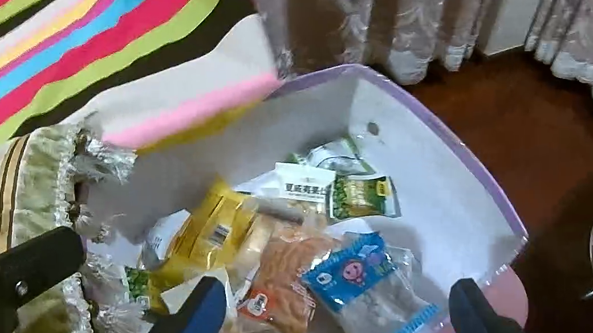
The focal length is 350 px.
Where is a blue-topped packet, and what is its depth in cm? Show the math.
Location: (378, 311)
Endpoints: (338, 322), (404, 273)
Apparent size = √((404 - 338)² + (322 - 273)²) = 82 px
Real size ≈ 7.0 cm
Distance = focal length × real size / apparent size = 350 × 7.0 / 82 = 29.9 cm
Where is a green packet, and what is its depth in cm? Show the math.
Location: (353, 195)
Endpoints: (329, 197), (395, 197)
Apparent size = 395 - 329 = 66 px
Real size ≈ 7.5 cm
Distance = focal length × real size / apparent size = 350 × 7.5 / 66 = 39.8 cm
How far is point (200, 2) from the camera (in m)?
0.32
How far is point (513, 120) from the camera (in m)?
1.22
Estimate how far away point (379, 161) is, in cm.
42.1
